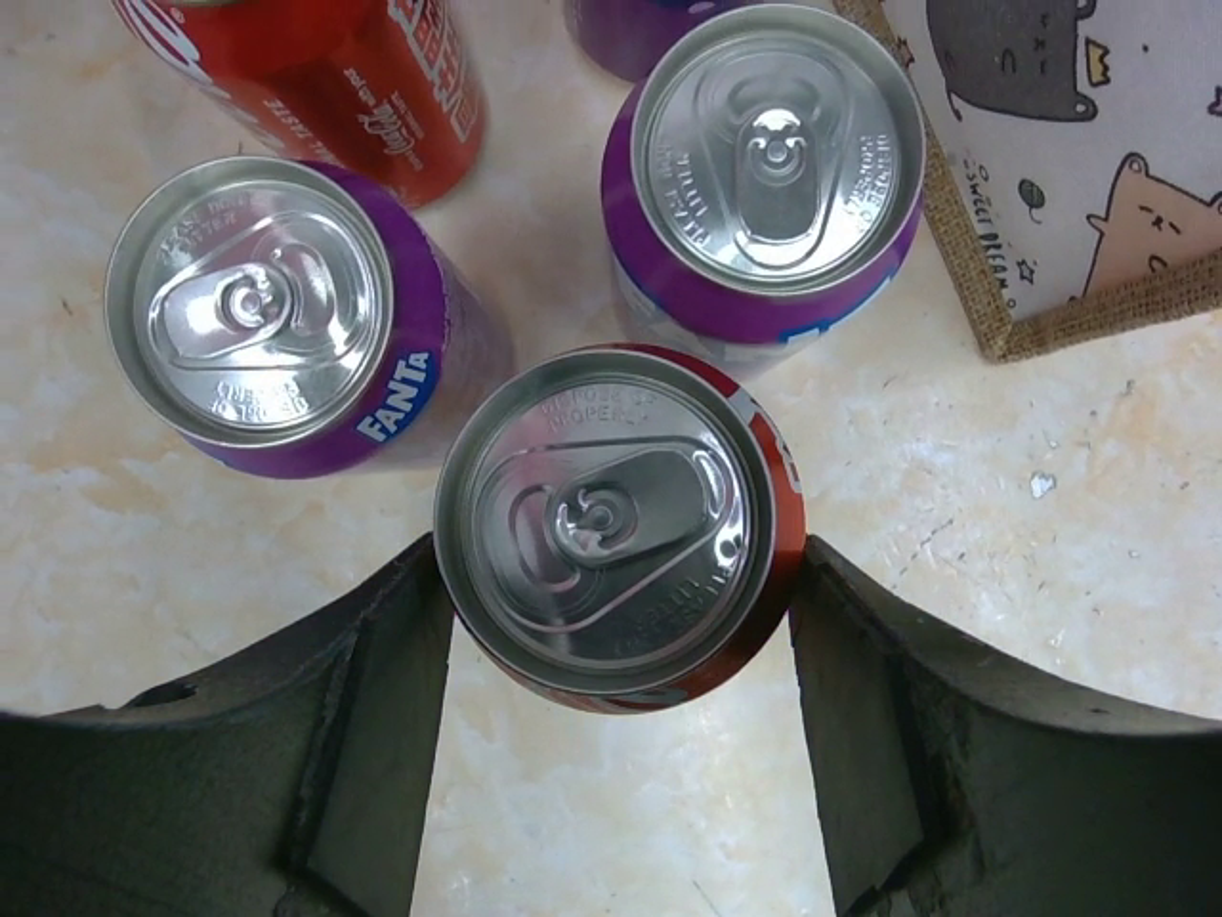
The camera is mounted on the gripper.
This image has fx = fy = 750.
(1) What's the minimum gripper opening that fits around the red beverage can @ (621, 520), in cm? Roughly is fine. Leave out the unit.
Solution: 6
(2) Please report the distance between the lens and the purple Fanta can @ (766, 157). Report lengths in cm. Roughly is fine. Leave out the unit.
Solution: 14
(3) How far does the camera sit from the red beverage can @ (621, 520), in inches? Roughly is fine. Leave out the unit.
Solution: 5
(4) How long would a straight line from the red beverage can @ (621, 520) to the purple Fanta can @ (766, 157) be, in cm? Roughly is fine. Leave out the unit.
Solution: 7
